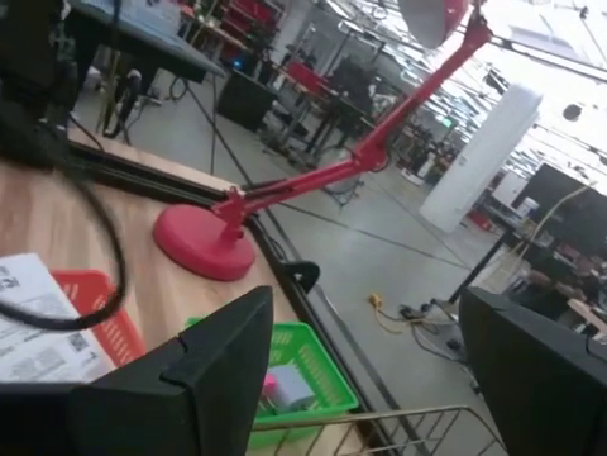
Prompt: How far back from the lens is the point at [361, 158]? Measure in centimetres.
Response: 60.6 centimetres

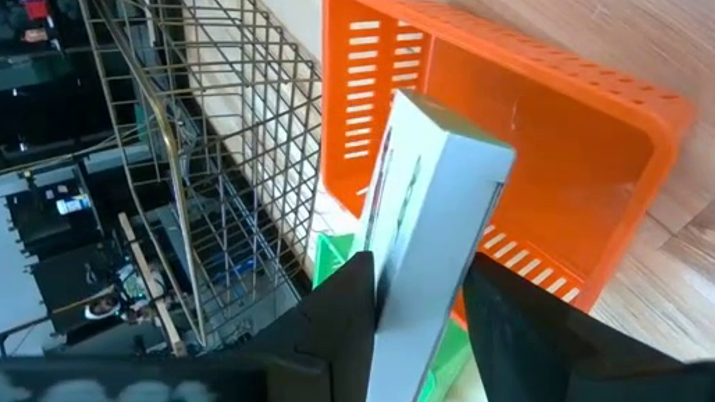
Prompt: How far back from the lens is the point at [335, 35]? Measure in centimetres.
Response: 20.4 centimetres

